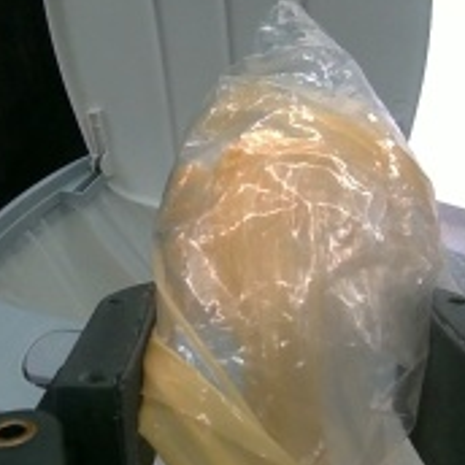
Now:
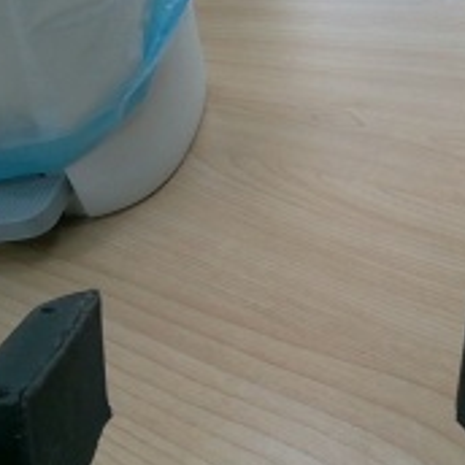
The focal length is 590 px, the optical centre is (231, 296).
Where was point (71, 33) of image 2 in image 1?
out of view
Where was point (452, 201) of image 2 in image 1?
out of view
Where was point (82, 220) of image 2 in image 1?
out of view
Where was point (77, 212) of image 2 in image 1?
out of view
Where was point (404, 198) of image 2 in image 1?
out of view
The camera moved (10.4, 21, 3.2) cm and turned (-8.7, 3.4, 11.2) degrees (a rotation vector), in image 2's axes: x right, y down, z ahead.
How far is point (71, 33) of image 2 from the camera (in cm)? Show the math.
Match in image 1: out of view, so can't triangulate
Estimated depth ≈ 23.2 cm
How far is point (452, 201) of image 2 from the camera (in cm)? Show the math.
Match in image 1: out of view, so can't triangulate
Estimated depth ≈ 26.4 cm
